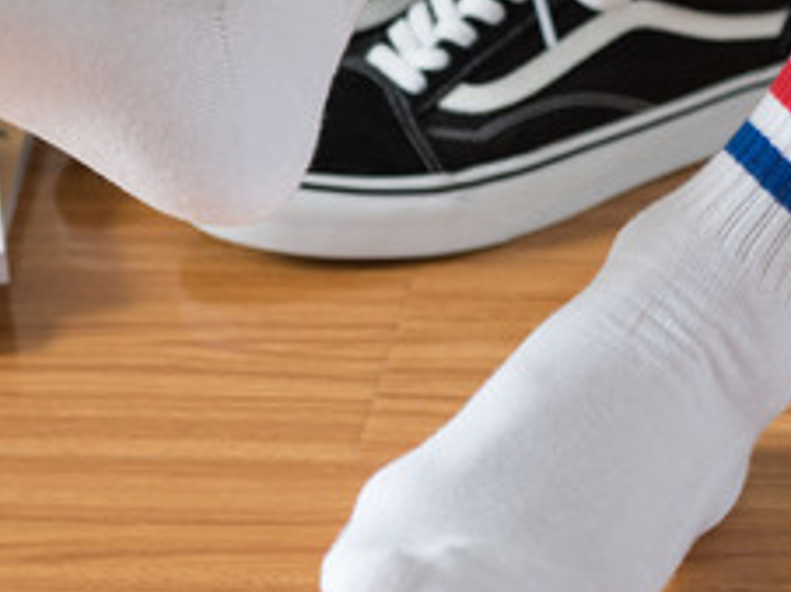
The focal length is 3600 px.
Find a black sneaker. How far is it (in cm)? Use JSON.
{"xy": [551, 68], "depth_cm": 122.4}
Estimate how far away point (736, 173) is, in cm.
101.8
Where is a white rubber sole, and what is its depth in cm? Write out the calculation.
Position in the image: (498, 187)
Opposite edges: (204, 229), (771, 82)
Apparent size = sqrt((771 - 204)**2 + (229 - 82)**2) = 586 px
True size ~ 19.7 cm
Distance from the camera = focal length * true size / apparent size = 3600 * 19.7 / 586 = 121.0 cm
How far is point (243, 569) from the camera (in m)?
1.062
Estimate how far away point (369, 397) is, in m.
1.136
